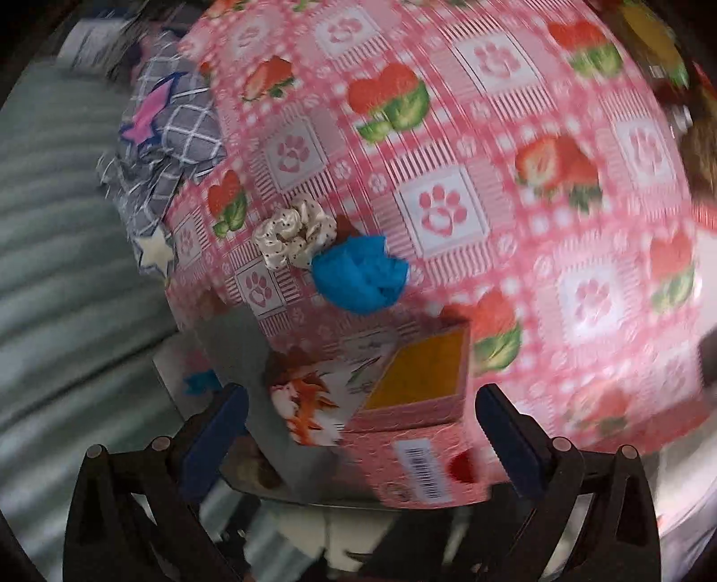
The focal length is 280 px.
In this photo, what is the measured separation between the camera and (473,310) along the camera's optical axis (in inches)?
9.93

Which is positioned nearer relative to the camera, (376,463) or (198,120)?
(376,463)

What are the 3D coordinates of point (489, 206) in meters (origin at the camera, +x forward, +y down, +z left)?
(0.219, -0.089, -0.115)

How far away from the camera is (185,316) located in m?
0.437

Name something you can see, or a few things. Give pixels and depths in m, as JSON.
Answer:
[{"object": "crumpled blue cloth", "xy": [358, 280], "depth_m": 0.210}, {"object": "cream dotted scrunchie", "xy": [293, 235], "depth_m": 0.253}, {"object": "pink carton", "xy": [416, 416], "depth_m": 0.143}]

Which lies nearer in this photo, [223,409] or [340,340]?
[223,409]

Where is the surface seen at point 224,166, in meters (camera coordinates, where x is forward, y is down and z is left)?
(0.313, -0.192, 0.190)

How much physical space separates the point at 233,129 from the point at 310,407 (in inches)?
14.66

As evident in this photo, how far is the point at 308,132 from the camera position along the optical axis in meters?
0.257

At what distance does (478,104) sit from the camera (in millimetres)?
190

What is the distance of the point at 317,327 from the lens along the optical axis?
32.6cm

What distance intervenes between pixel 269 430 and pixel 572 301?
37.2 centimetres

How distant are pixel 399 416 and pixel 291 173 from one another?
0.886 feet

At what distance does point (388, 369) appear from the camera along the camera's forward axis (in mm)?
223

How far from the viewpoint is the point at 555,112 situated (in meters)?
0.161

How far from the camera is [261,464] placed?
14.71 inches

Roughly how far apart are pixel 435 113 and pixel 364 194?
0.111m

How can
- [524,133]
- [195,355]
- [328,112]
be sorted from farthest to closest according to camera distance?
[195,355], [328,112], [524,133]
